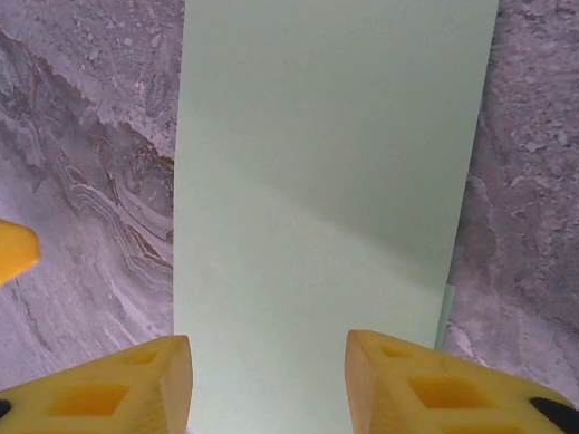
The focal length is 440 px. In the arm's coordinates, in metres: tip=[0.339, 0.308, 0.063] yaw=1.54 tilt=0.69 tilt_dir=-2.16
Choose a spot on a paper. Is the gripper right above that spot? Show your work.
Paper: at (330, 144)
Spot straight below the gripper: (354, 294)
Gap right in the picture ≈ -0.006 m
Gap up in the picture ≈ 0.045 m
Picture right, in the arm's axes = (cos(yaw), sin(yaw)) = (cos(1.54), sin(1.54)) = (0.031, 1.000)
Picture up, in the arm's axes = (-sin(yaw), cos(yaw)) = (-1.000, 0.031)
Move = gap right · picture right + gap up · picture up = -0.006 · (0.031, 1.000) + 0.045 · (-1.000, 0.031) = (-0.045, -0.005) m
New position = tip + move = (0.339, 0.308) + (-0.045, -0.005) = (0.294, 0.303) m
Length of the move = √((-0.045)² + (-0.005)²) = 0.045 m
Lined up (within 0.02 m)? 0.045 ≥ 0.02, so no
